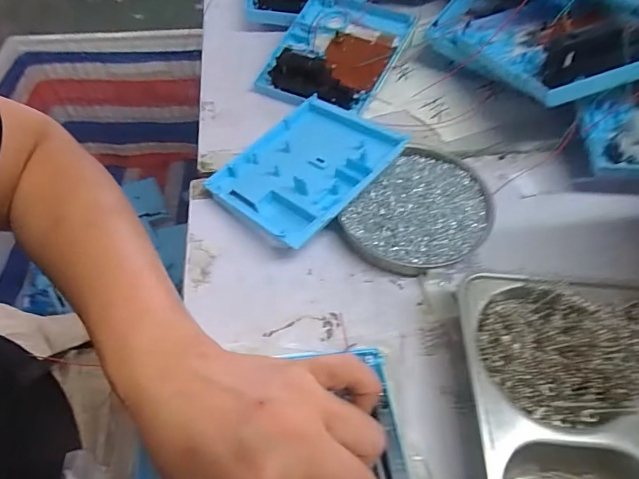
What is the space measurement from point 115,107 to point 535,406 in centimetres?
119.7

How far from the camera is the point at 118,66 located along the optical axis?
41.26 inches

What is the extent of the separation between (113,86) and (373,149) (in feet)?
3.163

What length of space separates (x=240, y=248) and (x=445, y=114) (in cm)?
27.0

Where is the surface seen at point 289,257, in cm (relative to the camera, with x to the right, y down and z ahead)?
(-2.8, 1.6, 38.2)

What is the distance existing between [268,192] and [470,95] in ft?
0.857

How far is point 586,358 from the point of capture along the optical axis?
30.1cm

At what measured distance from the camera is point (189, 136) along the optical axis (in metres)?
1.257

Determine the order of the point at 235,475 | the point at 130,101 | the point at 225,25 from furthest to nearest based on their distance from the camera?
the point at 130,101, the point at 225,25, the point at 235,475

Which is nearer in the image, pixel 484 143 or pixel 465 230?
pixel 465 230

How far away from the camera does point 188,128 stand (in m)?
1.214

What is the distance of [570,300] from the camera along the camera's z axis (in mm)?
327

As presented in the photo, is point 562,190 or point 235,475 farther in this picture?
point 562,190

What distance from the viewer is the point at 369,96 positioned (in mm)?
477

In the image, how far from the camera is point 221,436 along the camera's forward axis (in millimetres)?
187

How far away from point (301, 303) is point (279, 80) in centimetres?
26.3

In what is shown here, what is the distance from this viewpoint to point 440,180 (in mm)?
420

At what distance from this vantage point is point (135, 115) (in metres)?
1.157

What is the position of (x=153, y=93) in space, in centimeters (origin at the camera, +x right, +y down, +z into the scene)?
(-45.4, -39.8, 111.6)

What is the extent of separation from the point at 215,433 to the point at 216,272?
0.196 metres

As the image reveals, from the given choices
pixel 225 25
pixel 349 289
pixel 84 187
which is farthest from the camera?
pixel 225 25

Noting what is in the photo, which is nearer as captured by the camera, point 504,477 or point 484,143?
point 504,477

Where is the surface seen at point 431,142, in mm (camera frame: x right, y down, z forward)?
(114, -101, 463)
